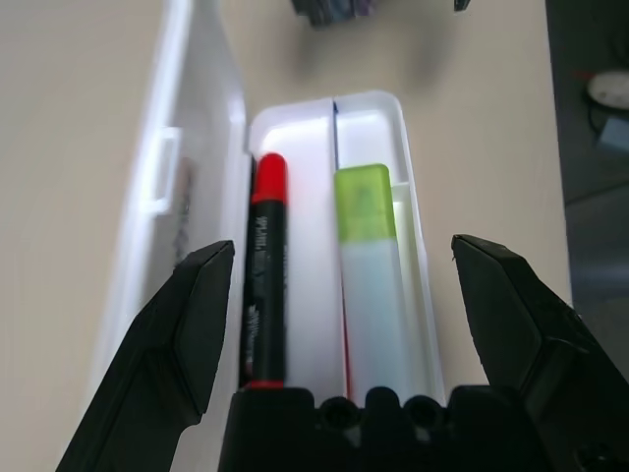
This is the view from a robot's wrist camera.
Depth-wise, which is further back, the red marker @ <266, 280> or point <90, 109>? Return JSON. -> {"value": "point <90, 109>"}
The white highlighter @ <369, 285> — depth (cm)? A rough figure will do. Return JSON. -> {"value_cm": 17}
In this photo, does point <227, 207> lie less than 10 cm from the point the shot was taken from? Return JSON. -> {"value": false}
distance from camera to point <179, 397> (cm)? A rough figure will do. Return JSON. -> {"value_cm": 8}
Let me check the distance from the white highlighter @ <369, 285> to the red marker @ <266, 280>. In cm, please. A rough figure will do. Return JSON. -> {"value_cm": 5}
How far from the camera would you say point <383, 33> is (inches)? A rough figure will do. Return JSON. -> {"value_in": 10}
